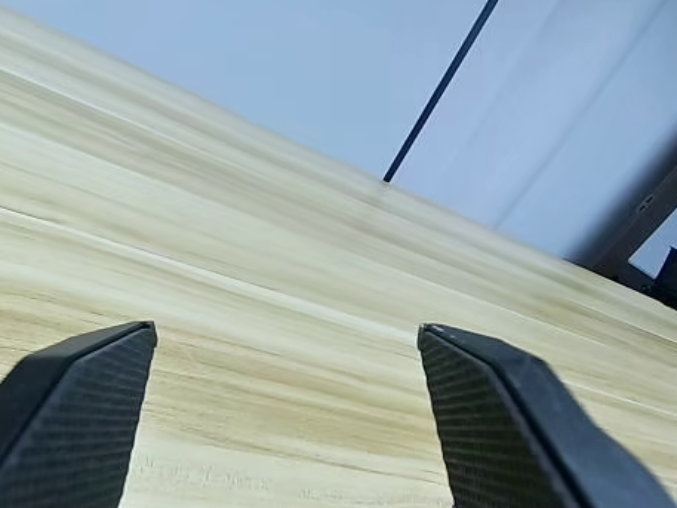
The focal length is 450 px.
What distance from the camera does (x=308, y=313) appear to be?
0.332 metres

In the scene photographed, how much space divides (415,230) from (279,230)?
31.1cm

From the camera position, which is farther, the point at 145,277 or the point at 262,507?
the point at 145,277

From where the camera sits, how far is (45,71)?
50.2 centimetres

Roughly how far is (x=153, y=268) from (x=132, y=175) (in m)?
0.141

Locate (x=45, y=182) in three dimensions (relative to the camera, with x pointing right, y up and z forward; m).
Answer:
(-0.206, 0.050, 0.308)

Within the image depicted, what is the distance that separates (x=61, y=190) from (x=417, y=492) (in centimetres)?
30.4

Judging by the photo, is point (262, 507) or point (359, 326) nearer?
point (262, 507)

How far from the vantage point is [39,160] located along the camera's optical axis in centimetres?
33.0

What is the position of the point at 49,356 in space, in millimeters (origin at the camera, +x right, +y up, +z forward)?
(-47, -16, 67)

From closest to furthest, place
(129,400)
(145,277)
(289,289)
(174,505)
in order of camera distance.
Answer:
(129,400)
(174,505)
(145,277)
(289,289)

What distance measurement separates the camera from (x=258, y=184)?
52.8 centimetres

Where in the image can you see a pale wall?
[267,24]

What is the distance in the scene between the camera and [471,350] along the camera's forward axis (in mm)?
81

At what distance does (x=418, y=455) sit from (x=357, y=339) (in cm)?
10.1

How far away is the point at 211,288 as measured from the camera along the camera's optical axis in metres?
0.297

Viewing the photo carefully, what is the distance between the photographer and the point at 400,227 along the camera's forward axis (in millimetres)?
674

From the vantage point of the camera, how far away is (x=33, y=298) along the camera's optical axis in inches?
8.32
